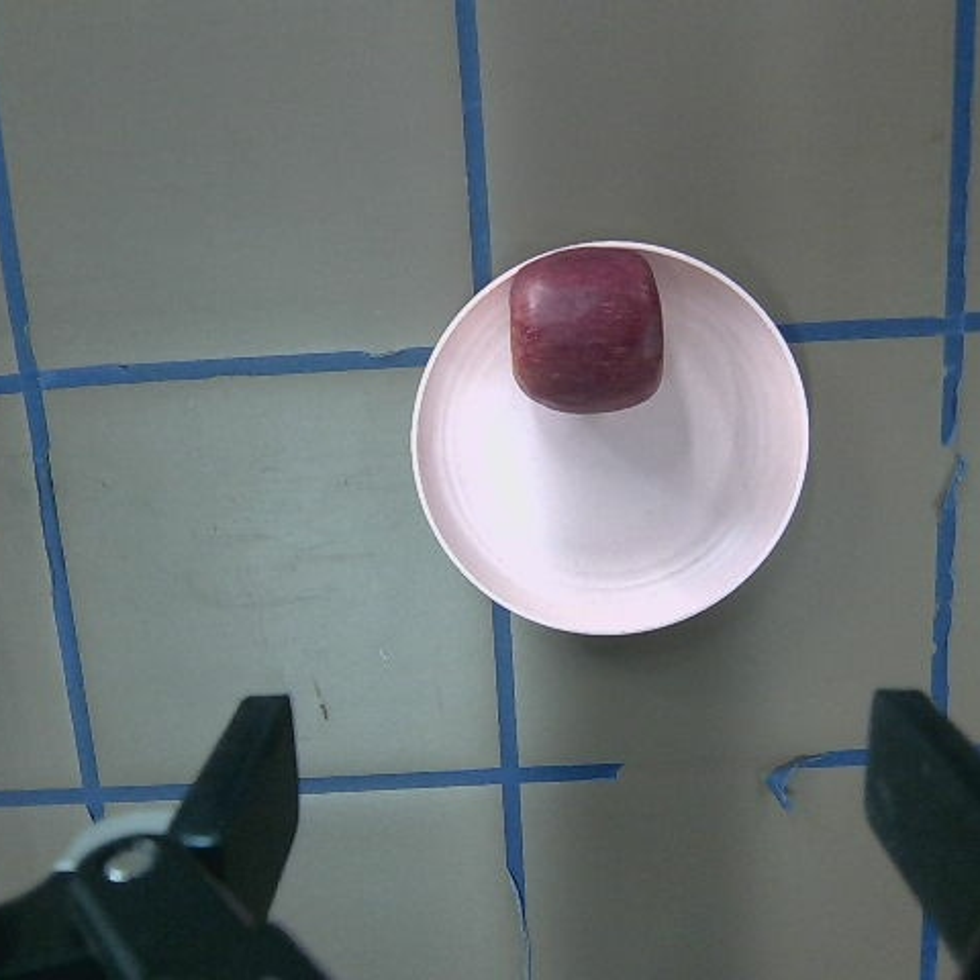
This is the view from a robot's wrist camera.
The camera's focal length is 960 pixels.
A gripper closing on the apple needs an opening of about 65 millimetres.
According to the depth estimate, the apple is 408 millimetres from the camera.
